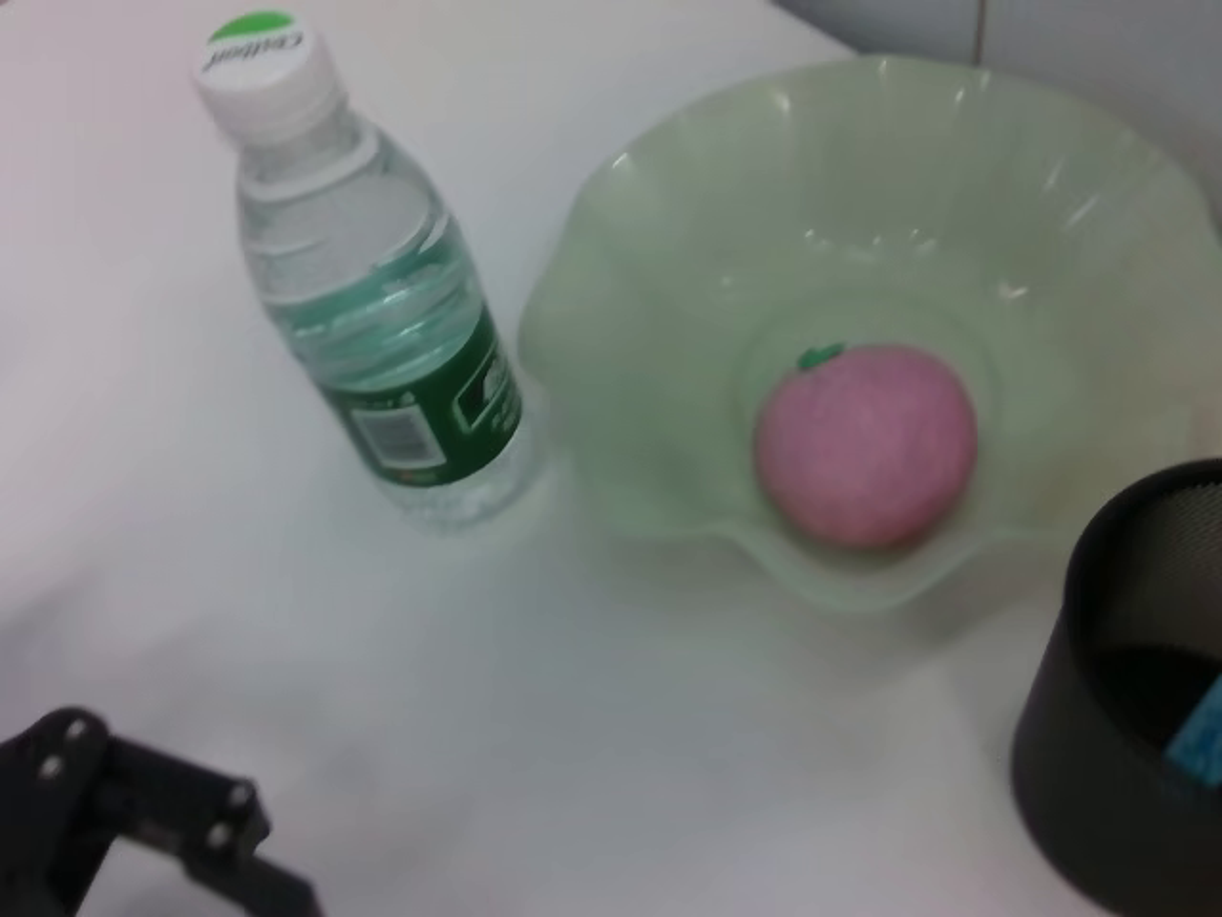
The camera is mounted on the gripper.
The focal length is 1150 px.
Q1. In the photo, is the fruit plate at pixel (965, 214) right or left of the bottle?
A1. right

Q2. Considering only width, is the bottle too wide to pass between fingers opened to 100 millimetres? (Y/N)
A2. N.

